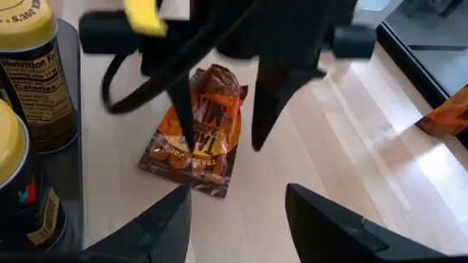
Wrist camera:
If objects were handed over in order from the top of the image to the bottom, which of the packet seen at <201, 168> or the yellow-lidded brown jar seen at <2, 30> would be handed over last?
A) the packet B) the yellow-lidded brown jar
Answer:
A)
When passing the packet seen at <201, 168> over to the yellow-lidded brown jar seen at <2, 30>, does the object travel rightward in the photo?
A) no B) yes
Answer:
A)
Would a left-to-right scan of this photo reach the yellow-lidded brown jar seen at <2, 30> before the packet seen at <201, 168>?
A) yes B) no
Answer:
A)
